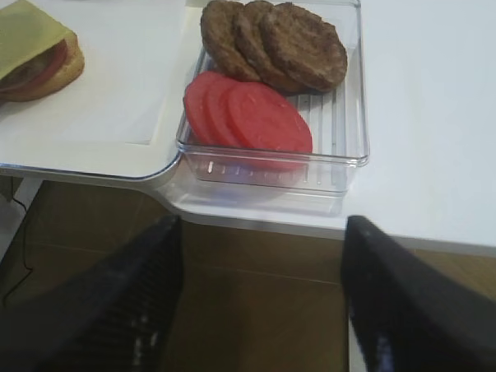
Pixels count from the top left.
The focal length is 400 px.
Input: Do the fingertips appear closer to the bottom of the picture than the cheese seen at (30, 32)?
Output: Yes.
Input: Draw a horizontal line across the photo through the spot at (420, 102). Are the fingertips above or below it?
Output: The fingertips appear below the spot at (420, 102) in the photo.
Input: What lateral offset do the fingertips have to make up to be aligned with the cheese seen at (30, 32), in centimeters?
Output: 20.5 centimeters left, roughly.
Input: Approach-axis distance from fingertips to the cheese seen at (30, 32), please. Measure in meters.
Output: 0.270 meters ahead.
